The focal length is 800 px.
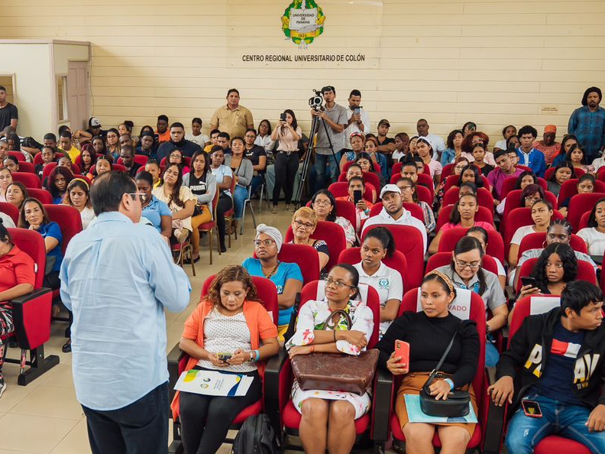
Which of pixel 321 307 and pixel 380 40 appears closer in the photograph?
pixel 321 307

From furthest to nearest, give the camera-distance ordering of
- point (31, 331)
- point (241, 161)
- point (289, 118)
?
point (289, 118) > point (241, 161) > point (31, 331)

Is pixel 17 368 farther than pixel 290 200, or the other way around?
pixel 290 200

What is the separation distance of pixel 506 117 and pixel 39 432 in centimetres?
955

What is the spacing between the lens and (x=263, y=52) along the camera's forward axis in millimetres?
12621

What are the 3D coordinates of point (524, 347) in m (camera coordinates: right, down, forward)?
(1.04, 0.58, 3.90)

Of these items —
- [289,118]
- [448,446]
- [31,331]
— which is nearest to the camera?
[448,446]

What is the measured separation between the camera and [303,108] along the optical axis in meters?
12.7

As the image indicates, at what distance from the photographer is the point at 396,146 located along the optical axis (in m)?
10.7

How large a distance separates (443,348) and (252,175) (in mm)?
6046

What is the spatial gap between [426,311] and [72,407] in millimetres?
2172

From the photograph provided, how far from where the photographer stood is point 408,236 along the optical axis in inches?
220

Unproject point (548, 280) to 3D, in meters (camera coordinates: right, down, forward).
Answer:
(1.32, 0.30, 4.50)

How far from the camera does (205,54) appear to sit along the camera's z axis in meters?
12.8

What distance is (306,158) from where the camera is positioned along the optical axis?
1072 cm

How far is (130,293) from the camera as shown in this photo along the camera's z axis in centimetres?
254

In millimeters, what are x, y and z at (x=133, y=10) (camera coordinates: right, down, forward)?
(-2717, -3456, 12816)

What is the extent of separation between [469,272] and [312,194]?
22.2ft

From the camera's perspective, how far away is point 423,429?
3.64 meters

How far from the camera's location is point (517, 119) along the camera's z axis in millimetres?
12294

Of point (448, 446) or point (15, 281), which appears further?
point (15, 281)

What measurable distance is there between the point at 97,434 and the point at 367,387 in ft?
4.64

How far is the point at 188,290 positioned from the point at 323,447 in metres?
1.34
